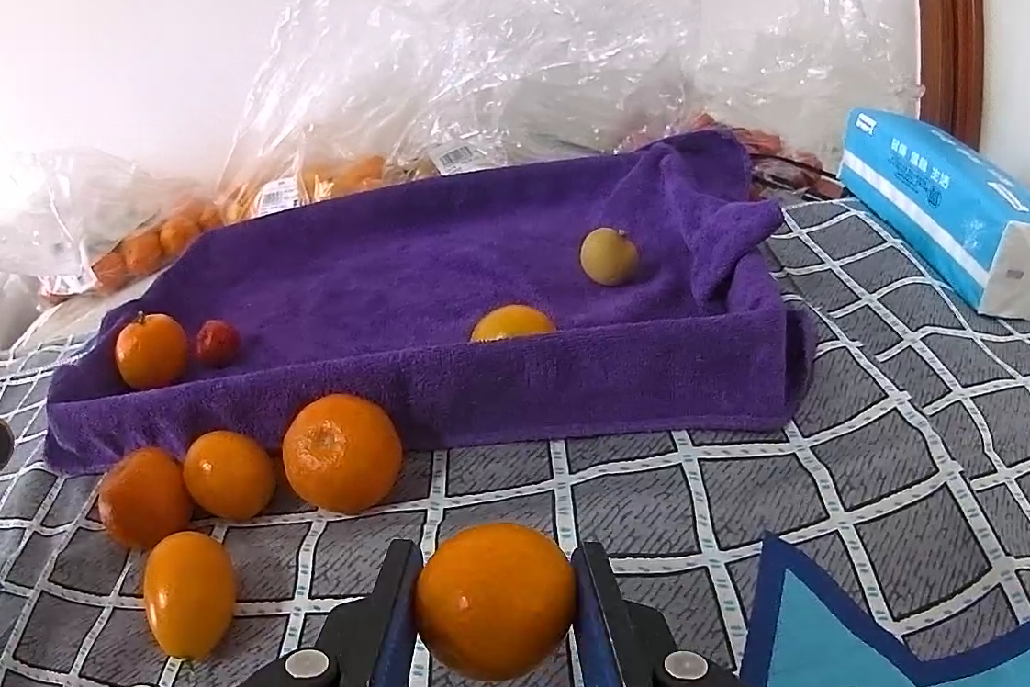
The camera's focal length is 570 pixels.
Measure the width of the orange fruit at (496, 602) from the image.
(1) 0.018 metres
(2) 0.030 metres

2

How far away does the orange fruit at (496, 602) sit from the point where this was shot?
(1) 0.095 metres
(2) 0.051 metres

1

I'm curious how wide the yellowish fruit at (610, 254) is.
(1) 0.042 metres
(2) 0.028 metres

2

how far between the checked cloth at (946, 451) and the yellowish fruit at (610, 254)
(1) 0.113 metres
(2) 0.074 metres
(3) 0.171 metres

3

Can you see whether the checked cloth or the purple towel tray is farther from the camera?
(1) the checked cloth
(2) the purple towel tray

2

